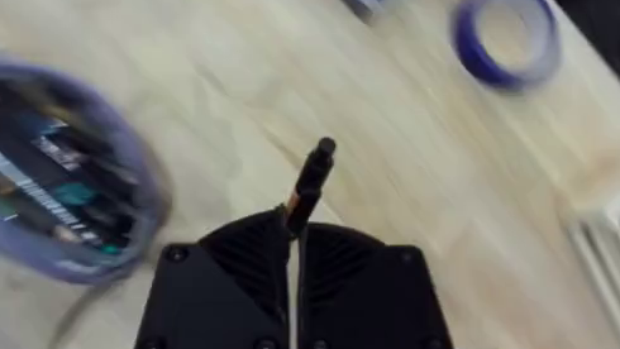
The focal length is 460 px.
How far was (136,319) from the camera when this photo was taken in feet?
1.101

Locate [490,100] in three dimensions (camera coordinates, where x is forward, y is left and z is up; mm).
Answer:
(447, -170, 70)

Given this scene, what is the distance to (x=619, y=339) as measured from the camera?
45.4 cm

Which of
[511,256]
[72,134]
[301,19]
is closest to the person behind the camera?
[72,134]

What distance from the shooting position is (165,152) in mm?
356

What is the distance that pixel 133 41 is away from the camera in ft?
1.178

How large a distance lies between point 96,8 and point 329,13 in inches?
7.51

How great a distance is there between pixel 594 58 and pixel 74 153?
0.496 metres

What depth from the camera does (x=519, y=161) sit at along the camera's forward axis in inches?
17.66

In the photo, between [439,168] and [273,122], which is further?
[439,168]

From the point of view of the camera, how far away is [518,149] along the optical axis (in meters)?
0.450

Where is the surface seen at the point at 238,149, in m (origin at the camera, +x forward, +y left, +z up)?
(0.372, 0.058, 0.020)

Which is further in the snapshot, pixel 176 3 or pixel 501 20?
pixel 501 20

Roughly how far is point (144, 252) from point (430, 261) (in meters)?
0.240

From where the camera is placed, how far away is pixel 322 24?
40.6cm

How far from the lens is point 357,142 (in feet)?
1.320

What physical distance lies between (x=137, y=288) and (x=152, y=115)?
5.24 inches

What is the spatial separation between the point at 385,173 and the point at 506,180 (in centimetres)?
12.4

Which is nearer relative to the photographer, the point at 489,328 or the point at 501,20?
the point at 489,328

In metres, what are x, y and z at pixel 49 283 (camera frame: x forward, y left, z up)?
(0.323, 0.187, -0.079)

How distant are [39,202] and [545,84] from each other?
1.506 feet

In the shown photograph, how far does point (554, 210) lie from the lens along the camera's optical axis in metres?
0.454

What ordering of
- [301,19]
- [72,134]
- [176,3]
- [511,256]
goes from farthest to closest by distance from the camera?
[511,256], [301,19], [176,3], [72,134]
